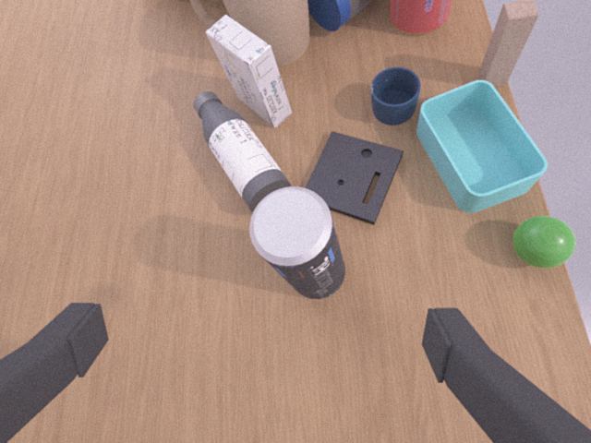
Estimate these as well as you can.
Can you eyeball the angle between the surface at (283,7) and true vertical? roughly 3°
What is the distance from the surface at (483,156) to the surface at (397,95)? roughly 11.0 cm
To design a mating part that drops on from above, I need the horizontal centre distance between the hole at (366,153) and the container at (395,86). roughly 6.6 cm
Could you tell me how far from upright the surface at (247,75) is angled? roughly 0°
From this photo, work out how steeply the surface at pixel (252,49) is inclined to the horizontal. roughly 0°
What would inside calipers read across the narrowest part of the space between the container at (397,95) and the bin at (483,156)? roughly 1.1 cm
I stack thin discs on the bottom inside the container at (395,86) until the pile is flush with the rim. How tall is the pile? roughly 3.0 cm
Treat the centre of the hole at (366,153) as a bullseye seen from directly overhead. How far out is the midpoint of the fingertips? roughly 19.3 cm
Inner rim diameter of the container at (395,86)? roughly 4.4 cm
